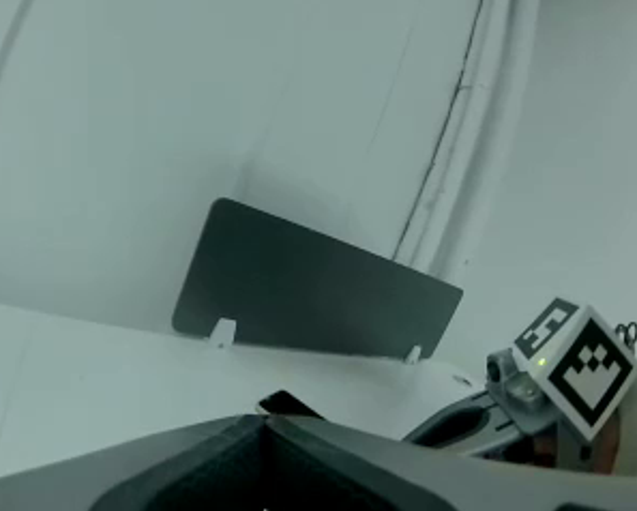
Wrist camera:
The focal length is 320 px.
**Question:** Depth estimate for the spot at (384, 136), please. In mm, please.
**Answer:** 765 millimetres

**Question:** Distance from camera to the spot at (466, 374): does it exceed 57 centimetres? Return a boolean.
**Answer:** True

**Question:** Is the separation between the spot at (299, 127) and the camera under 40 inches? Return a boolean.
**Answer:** True

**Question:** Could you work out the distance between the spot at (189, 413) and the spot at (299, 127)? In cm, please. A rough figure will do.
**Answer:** 54 centimetres

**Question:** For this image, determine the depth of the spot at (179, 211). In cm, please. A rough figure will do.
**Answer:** 52 centimetres

